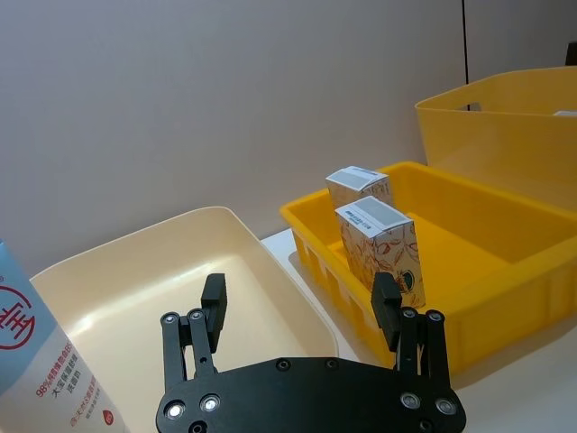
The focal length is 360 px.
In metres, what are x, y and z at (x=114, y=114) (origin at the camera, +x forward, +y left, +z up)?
(0.401, 0.198, 0.118)

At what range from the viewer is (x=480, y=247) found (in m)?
0.361

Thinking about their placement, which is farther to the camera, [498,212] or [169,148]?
[169,148]

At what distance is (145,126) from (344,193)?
249 millimetres

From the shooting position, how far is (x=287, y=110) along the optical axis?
0.473 m

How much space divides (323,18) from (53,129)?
1.142 ft

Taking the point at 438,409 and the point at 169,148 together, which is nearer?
the point at 438,409

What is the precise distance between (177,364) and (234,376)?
0.031 meters

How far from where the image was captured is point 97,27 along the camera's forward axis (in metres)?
0.370

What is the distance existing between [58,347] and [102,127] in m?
0.268

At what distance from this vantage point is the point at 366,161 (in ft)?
1.784

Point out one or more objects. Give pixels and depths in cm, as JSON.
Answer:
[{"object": "light-blue-and-white tube", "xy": [43, 360], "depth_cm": 20.5}]

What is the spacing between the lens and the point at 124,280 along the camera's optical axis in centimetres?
44.4

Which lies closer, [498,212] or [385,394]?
[385,394]

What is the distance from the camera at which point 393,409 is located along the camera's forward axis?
11.4cm

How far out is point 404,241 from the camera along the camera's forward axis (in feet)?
0.833

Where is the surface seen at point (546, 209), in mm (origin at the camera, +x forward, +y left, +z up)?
(276, -204, 7)

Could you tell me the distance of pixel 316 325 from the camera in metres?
0.234
